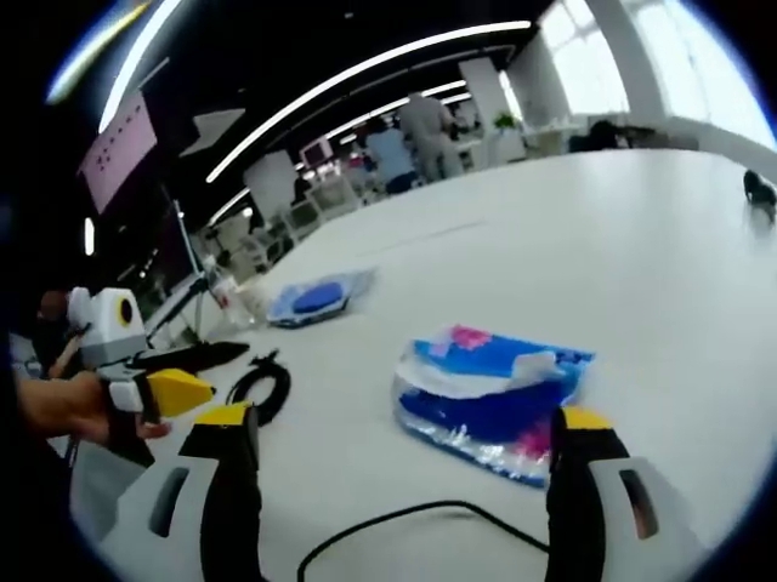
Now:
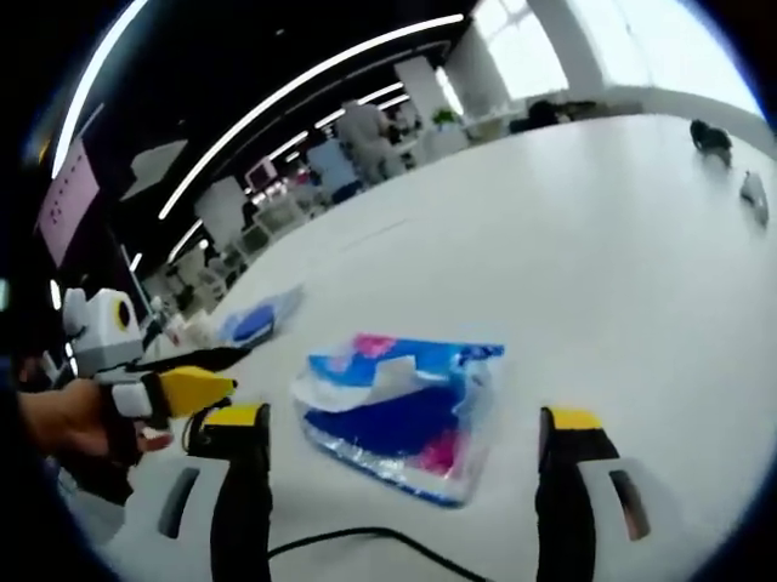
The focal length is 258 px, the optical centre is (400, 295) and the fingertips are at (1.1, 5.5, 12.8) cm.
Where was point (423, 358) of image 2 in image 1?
[520, 356]
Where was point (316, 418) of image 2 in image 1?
[413, 402]
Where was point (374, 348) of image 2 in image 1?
[470, 341]
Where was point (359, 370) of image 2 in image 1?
[460, 359]
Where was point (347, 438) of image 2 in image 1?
[446, 423]
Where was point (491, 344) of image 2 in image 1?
[581, 351]
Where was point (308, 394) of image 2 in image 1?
[415, 377]
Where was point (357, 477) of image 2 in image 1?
[453, 461]
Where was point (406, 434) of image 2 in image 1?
[506, 424]
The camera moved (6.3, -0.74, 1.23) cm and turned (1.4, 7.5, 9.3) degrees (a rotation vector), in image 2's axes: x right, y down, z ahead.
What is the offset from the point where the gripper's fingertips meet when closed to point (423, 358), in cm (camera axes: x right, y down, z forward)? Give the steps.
Match in image 1: (520, 356)
Lens distortion: too large to triangulate
Estimated depth ≈ 18.2 cm
Right of the camera = (x - centre x) · depth / focal length = (423 - 400) · 18.2 / 258 = 1.6 cm
Down from the camera = (y - centre y) · depth / focal length = (358 - 295) · 18.2 / 258 = 4.4 cm
Offset = (right, down, depth) - fingertips = (1.6, 4.4, 18.2) - (1.1, 5.5, 12.8) = (0.5, -1.1, 5.4) cm
If I closed now, would that point be between the fingertips? no
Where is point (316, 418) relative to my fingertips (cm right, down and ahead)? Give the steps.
Match in image 1: (413, 402)
Lens distortion: too large to triangulate
Estimated depth ≈ 17.3 cm
Right of the camera ≈ -6.4 cm
Down from the camera ≈ 9.4 cm
Offset = (right, down, depth) - fingertips = (-6.4, 9.4, 17.3) - (1.1, 5.5, 12.8) = (-7.5, 3.9, 4.5) cm
If I closed now, would that point be between the fingertips? no
